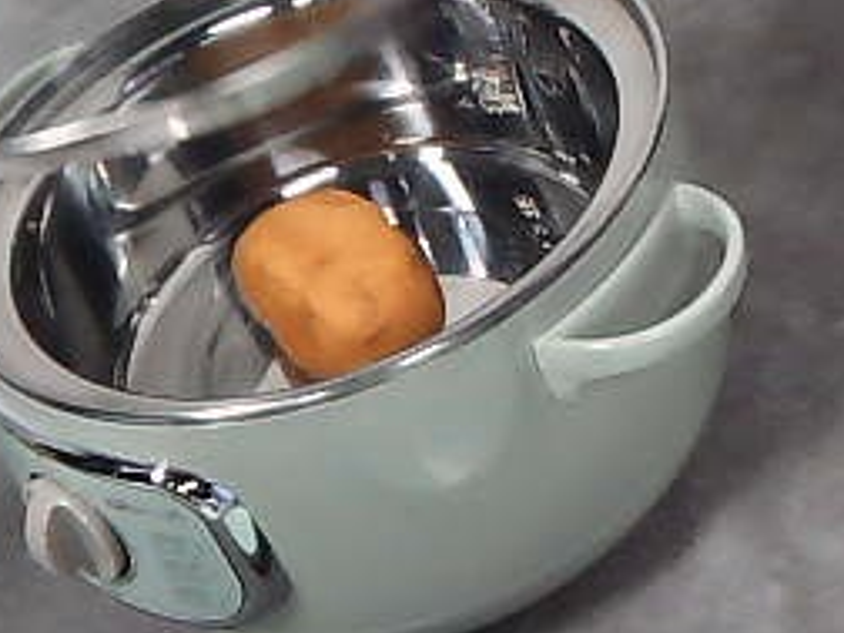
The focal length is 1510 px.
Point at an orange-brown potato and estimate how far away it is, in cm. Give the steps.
Pixel: (346, 293)
Edges: (260, 316), (410, 241)
Size in pixels = √((410 - 260)² + (316 - 241)²) = 168 px
True size ≈ 5.8 cm
Distance = focal length × true size / size in pixels = 1510 × 5.8 / 168 = 52.1 cm
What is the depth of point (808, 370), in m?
0.538
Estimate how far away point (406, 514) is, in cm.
42.3
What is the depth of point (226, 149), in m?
0.565
